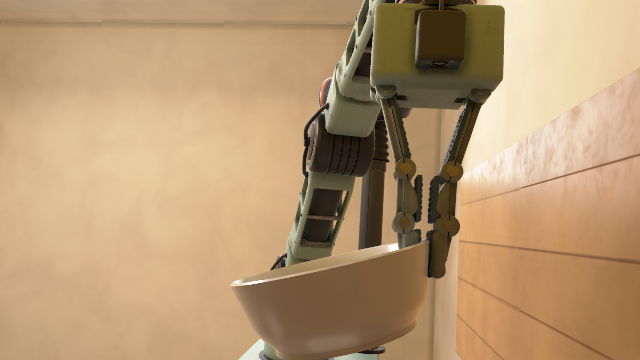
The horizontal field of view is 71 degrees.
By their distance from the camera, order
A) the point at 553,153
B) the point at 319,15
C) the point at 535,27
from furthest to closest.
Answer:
1. the point at 319,15
2. the point at 535,27
3. the point at 553,153

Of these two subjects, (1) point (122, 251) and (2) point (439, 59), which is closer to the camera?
(2) point (439, 59)

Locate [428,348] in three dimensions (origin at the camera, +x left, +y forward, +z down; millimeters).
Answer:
(-663, 2748, 1030)

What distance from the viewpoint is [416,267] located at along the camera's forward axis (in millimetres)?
292

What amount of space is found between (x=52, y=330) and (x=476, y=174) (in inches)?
117.76

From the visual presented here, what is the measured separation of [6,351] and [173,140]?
71.69 inches

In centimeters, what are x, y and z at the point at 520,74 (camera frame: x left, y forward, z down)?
(-59.0, 132.3, -31.1)

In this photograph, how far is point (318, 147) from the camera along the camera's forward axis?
0.62 m

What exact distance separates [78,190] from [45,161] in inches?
13.19

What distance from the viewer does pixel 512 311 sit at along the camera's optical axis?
99.4 centimetres

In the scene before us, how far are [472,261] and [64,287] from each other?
9.185ft

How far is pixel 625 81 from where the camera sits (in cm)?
58.6

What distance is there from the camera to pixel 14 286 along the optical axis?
309.4cm

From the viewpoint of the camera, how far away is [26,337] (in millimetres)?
3043

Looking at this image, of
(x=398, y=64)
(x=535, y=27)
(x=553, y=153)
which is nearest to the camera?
(x=398, y=64)

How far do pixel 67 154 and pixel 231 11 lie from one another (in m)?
1.53

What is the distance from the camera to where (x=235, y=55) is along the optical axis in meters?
3.10

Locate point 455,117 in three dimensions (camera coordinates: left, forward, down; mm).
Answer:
(-716, 2374, -330)

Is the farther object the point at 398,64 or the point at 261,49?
the point at 261,49

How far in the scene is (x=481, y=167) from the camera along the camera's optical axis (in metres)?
1.35

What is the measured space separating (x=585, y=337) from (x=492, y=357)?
0.52m

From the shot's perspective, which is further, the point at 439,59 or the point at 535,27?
the point at 535,27

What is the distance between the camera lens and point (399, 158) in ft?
1.12
